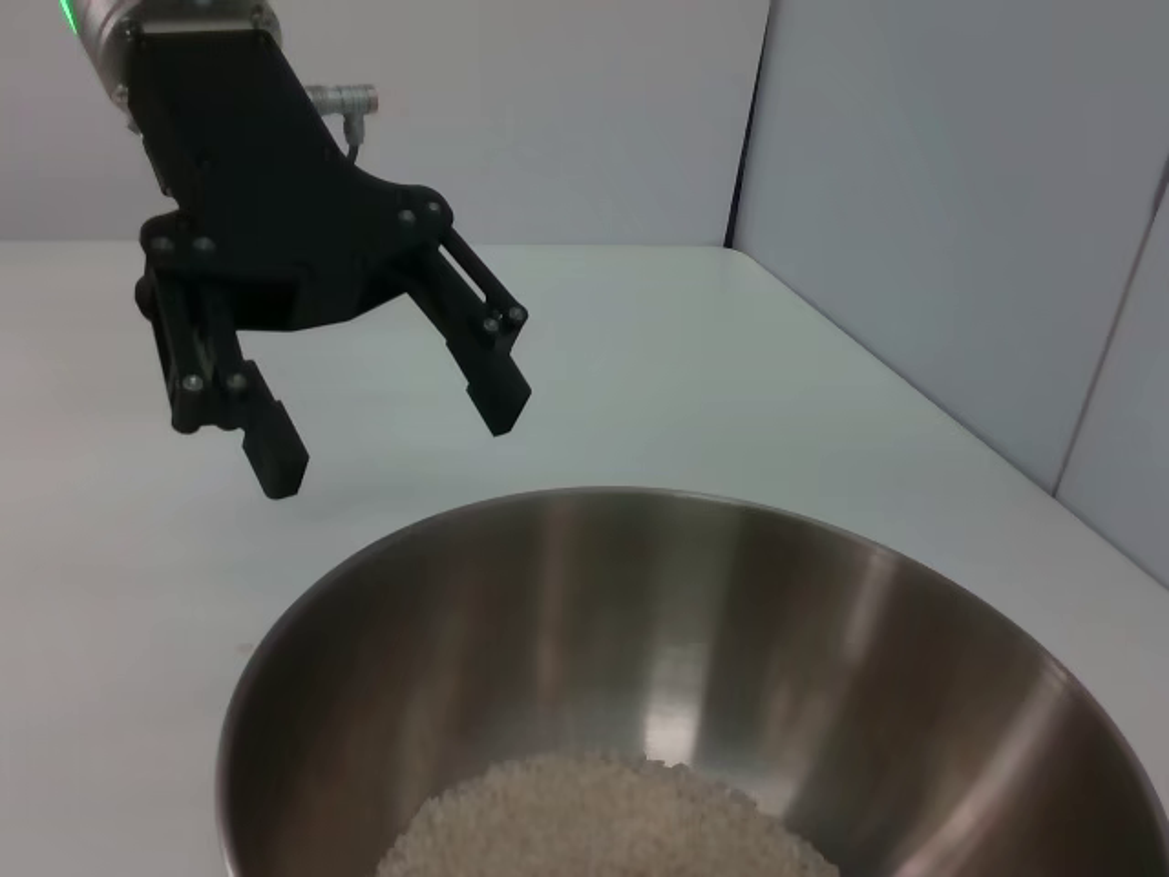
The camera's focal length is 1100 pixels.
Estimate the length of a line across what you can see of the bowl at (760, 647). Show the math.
True size: about 22.0 cm
Opposite edges: (240, 684), (1078, 684)
Size in pixels = 1078 - 240 = 838 px
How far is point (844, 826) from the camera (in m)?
0.337
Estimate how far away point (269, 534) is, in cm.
46.6
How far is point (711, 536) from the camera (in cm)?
37.0
